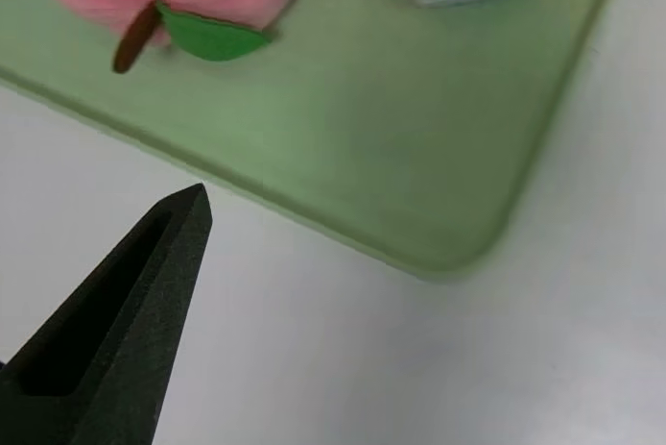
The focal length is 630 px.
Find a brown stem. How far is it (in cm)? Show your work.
Location: (149, 18)
Endpoints: (114, 70), (156, 7)
Apparent size = √((156 - 114)² + (70 - 7)²) = 76 px
True size ≈ 3.3 cm
Distance from the camera = focal length · true size / apparent size = 630 · 3.3 / 76 = 27.4 cm
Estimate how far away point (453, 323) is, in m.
0.286
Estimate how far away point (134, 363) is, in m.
0.085
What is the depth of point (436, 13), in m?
0.291
